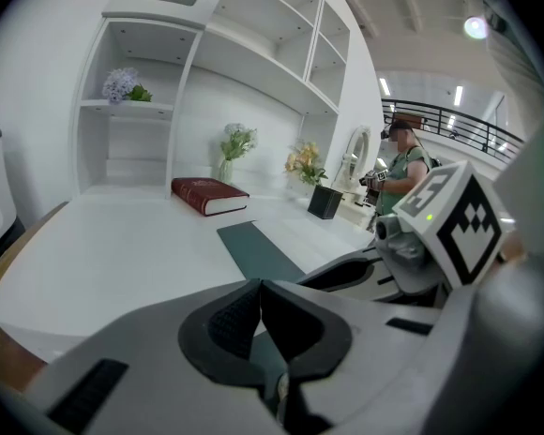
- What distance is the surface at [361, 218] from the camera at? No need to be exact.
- approx. 1076 millimetres
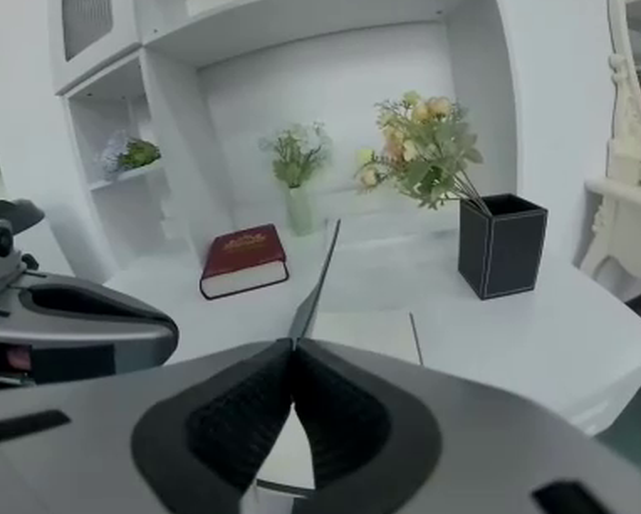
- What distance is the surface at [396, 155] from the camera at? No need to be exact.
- approx. 350 millimetres
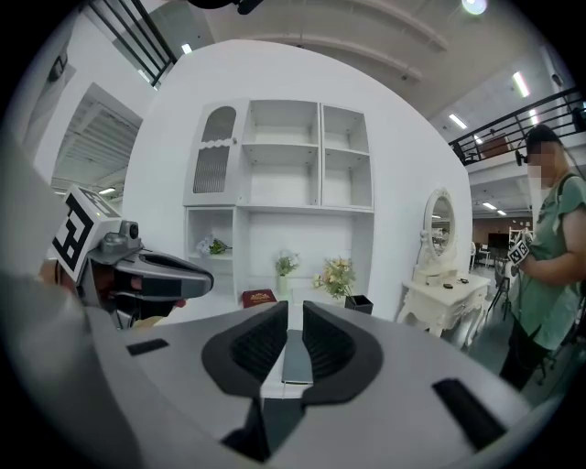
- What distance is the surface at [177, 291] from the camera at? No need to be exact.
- approx. 108 millimetres
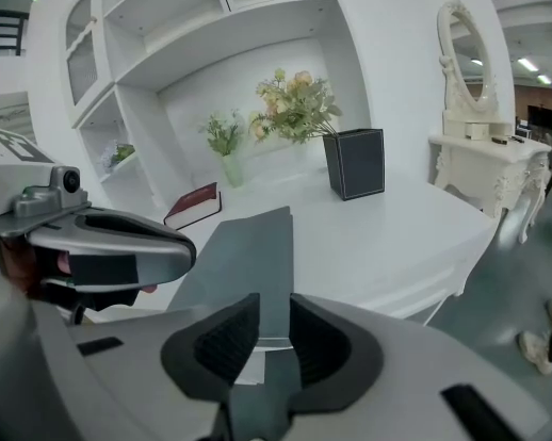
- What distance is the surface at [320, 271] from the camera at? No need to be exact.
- approx. 185 millimetres
